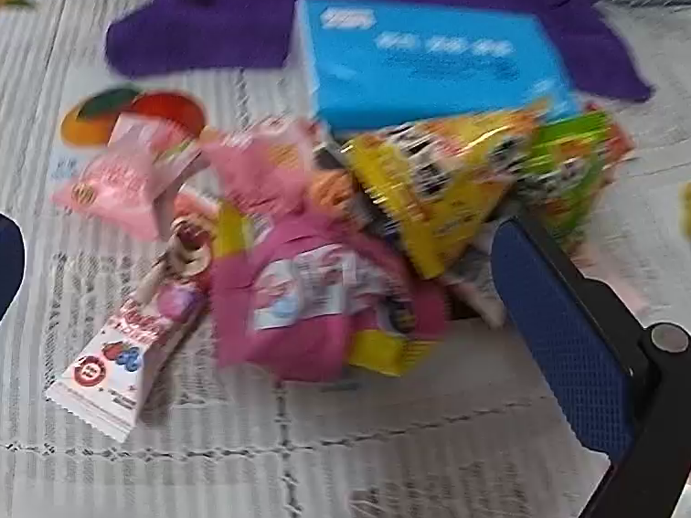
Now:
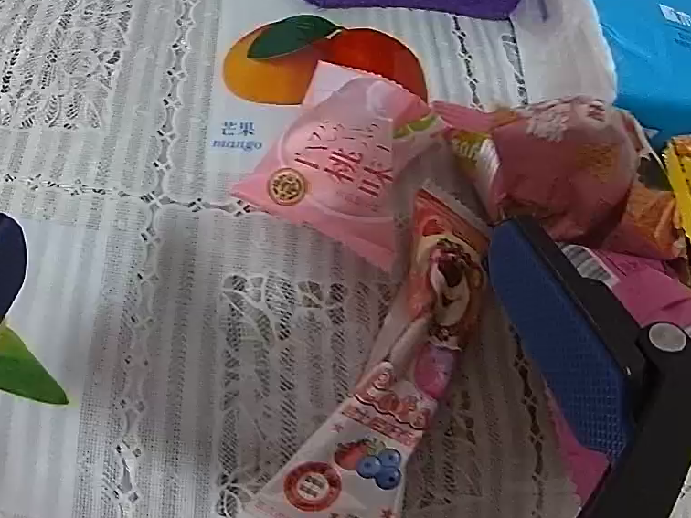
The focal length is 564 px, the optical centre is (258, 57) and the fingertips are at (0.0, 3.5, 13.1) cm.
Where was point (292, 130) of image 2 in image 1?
[94, 160]
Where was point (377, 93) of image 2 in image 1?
[147, 131]
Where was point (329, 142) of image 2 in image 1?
[109, 164]
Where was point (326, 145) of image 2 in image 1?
[107, 166]
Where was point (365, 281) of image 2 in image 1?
[146, 254]
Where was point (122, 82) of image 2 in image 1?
out of view
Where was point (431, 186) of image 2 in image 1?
[187, 187]
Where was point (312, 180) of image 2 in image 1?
[97, 188]
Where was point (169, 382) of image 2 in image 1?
[16, 320]
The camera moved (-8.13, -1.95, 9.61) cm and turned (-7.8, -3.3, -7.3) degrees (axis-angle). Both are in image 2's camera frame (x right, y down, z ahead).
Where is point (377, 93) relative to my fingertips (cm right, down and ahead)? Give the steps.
Same point in image 1: (147, 131)
Lens distortion: small
Without the rotation = (147, 131) rotated by (7.8, 3.3, 7.3) degrees = (178, 41)
Parallax in x = 178 - 377 = -199 px
Pixels from centre = 178 - 258 = -80 px
Depth = (focal length * move right - pixels from centre * move ahead) / parallax = (564 * (-8.13) - (-80) * 9.61) / (-199) = (-4585.32 - (-768.8)) / (-199) = -3816.52 / (-199) = 19.2 cm
Right of the camera = (x - centre x) * depth / focal length = (377 - 258) * 19.2 / 564 = 4.1 cm
Down from the camera = (y - centre y) * depth / focal length = (93 - 57) * 19.2 / 564 = 1.2 cm
Offset = (right, down, depth) - fingertips = (4.1, 1.2, 19.2) - (0.0, 3.5, 13.1) = (4.1, -2.3, 6.1) cm
Between the fingers? no
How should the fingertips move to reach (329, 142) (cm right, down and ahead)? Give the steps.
Same point in image 1: (109, 164)
Lens distortion: small
Without the rotation = (109, 164) rotated by (7.8, 3.3, 7.3) degrees = (138, 68)
Parallax in x = 138 - 329 = -191 px
Pixels from centre = 138 - 258 = -120 px
Depth = (focal length * move right - pixels from centre * move ahead) / parallax = (564 * (-8.13) - (-120) * 9.61) / (-191) = (-4585.32 - (-1153.2)) / (-191) = -3432.12 / (-191) = 18.0 cm
Right of the camera = (x - centre x) * depth / focal length = (329 - 258) * 18.0 / 564 = 2.3 cm
Down from the camera = (y - centre y) * depth / focal length = (142 - 57) * 18.0 / 564 = 2.7 cm
Offset = (right, down, depth) - fingertips = (2.3, 2.7, 18.0) - (0.0, 3.5, 13.1) = (2.3, -0.8, 4.9) cm
Between the fingers? no
